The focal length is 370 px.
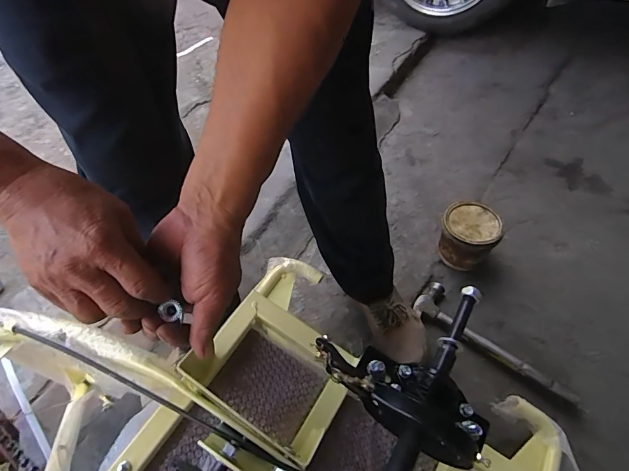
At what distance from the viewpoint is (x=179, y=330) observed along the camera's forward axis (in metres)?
0.305

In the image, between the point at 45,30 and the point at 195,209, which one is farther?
the point at 45,30

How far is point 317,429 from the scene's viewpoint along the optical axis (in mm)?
410

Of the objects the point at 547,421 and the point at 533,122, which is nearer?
the point at 547,421

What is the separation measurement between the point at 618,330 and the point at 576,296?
0.090m

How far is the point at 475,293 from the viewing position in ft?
1.374

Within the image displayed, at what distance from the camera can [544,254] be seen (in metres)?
0.854

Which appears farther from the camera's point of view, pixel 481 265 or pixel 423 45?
pixel 423 45

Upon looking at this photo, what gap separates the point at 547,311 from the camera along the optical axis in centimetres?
77.4

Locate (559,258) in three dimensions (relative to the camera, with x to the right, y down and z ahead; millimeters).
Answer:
(559, 53, 849)

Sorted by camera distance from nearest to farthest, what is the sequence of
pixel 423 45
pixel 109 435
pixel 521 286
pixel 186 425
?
pixel 186 425
pixel 109 435
pixel 521 286
pixel 423 45

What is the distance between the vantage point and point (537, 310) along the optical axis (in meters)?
0.779

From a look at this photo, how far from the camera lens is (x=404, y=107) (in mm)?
1243

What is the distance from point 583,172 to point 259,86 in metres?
1.098

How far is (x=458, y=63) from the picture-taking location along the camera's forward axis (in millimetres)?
1351

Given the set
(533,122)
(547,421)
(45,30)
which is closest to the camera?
(45,30)

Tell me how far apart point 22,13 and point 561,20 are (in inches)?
56.83

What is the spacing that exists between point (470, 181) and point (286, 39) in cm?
89.8

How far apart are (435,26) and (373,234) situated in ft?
3.669

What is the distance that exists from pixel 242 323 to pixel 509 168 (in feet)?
3.061

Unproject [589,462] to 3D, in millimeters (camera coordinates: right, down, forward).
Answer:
(464, 383, 628)

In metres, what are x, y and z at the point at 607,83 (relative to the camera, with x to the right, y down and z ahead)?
(0.960, -0.500, 1.220)

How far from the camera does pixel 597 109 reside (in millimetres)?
1196
